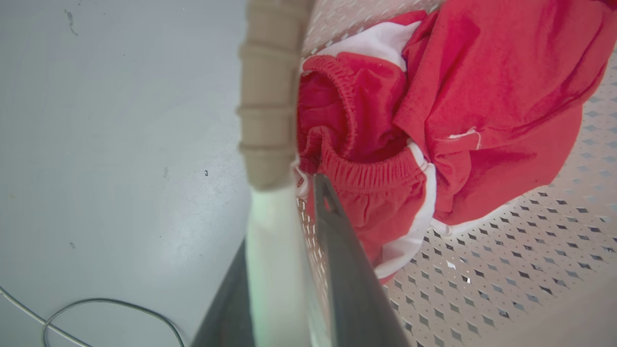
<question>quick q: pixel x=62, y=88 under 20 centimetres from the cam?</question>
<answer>nope</answer>
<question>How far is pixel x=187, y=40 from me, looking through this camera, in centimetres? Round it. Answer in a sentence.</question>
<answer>From where the picture was taken, pixel x=187, y=40 is about 38 centimetres away.</answer>
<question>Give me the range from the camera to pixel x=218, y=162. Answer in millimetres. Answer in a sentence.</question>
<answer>The z-distance from the camera to pixel x=218, y=162 is 418 millimetres.</answer>
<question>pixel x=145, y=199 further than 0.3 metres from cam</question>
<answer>yep</answer>
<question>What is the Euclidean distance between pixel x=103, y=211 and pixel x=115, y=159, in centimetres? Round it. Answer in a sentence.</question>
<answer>Measured point to point, pixel x=103, y=211 and pixel x=115, y=159 are 10 centimetres apart.</answer>
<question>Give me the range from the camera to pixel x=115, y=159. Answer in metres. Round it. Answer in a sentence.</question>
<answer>Pixel x=115, y=159 has a depth from the camera of 0.40 metres.</answer>
